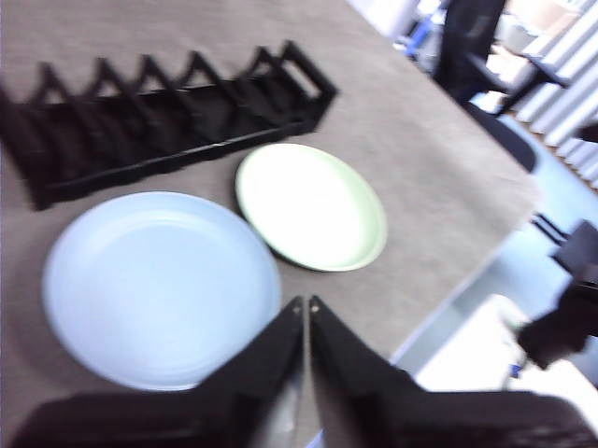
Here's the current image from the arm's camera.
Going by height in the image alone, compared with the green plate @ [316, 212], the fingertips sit lower.
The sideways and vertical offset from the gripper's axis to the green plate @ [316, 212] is 1.3 centimeters to the right and 10.4 centimeters down.
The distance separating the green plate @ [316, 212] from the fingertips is 41.6 centimeters.
